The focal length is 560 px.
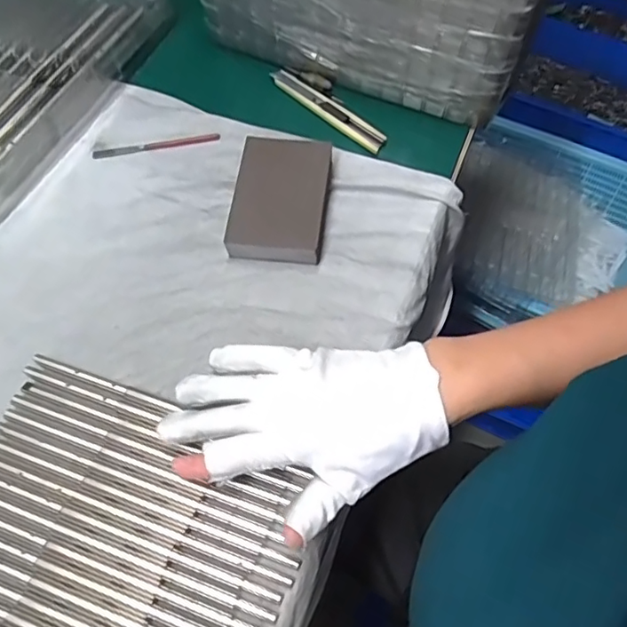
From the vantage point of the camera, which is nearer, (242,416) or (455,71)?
(242,416)

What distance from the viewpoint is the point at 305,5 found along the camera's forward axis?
1.485ft

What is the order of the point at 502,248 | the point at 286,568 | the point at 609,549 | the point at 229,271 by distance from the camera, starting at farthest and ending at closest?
the point at 502,248 > the point at 229,271 > the point at 286,568 > the point at 609,549

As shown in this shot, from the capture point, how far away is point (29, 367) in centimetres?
38.4

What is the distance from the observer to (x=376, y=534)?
472mm

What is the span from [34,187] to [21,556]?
0.283 meters

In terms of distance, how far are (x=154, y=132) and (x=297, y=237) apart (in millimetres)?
182

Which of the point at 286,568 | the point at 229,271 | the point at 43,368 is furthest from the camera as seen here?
the point at 229,271

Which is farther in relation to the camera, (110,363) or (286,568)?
(110,363)

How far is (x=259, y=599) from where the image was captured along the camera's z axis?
32.0cm

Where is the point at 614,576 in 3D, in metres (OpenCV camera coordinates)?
(0.106, 0.092, 0.196)

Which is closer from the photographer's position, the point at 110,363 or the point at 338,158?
the point at 110,363

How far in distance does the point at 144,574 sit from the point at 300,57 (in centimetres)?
42.5

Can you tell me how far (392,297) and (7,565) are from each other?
0.299 metres

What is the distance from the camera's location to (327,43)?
0.474 m

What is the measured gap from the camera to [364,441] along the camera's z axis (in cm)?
31.0

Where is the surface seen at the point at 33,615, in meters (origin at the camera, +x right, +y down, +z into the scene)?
(-0.158, 0.170, 0.315)

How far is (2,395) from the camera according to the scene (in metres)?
0.376

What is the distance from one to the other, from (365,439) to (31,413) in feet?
0.736

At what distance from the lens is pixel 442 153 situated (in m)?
0.523

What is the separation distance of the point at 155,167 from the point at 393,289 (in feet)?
0.739

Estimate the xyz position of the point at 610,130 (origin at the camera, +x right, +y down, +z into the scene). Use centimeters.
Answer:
(64.4, -39.8, 121.2)

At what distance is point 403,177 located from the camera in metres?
0.454
